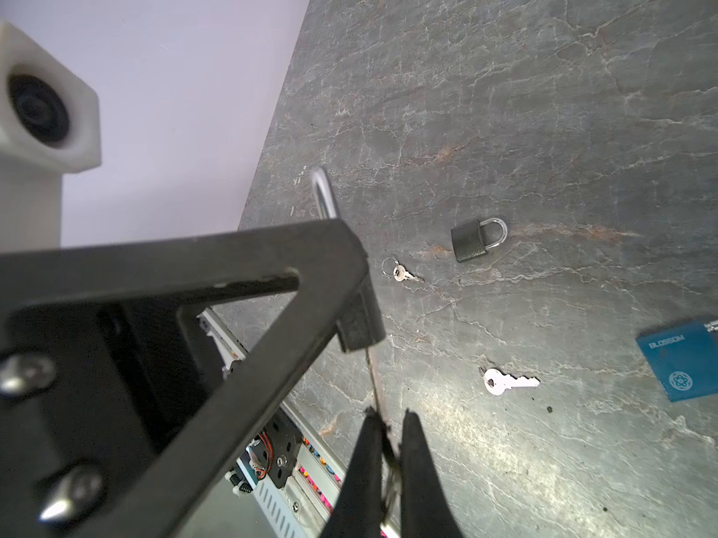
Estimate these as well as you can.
- how far is it the spot at (633, 23) to the spot at (303, 53)
Use cm.
- 50.9 cm.
- what depth is the spot at (531, 64) at
Use cm.
- 26.5 cm.
- So how far away from us is the spot at (317, 504) in this picture (cm)?
- 36.7 cm.
- checking depth order, the spot at (383, 463) or the spot at (633, 23) nearer the camera?
- The spot at (383, 463).
